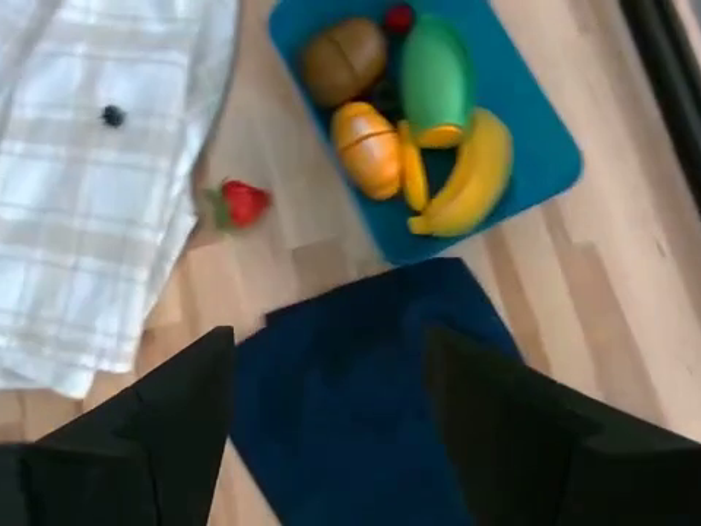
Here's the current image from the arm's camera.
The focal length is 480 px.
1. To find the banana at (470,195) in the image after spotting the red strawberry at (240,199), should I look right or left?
Right.
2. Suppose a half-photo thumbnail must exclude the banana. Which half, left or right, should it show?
Left.
